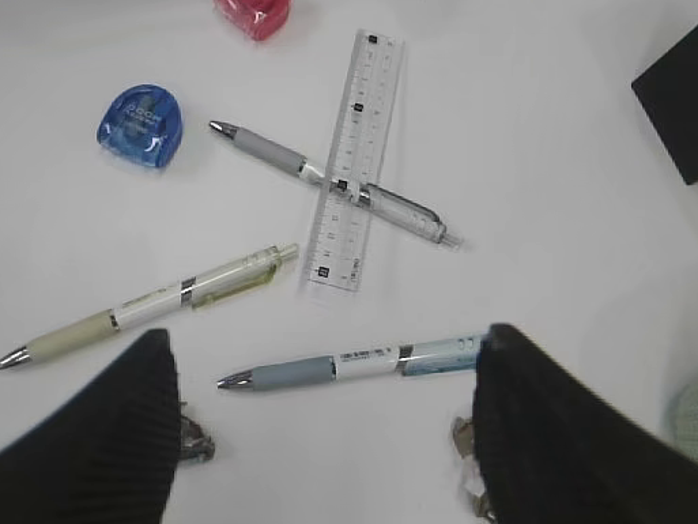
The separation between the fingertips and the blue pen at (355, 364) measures 21 centimetres.
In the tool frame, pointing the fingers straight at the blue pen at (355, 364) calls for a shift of 2 centimetres to the right and 13 centimetres down.
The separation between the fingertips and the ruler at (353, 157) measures 25 centimetres.
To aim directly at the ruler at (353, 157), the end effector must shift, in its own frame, down.
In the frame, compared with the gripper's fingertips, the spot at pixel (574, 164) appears higher.
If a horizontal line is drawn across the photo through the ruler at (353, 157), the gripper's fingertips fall below it.
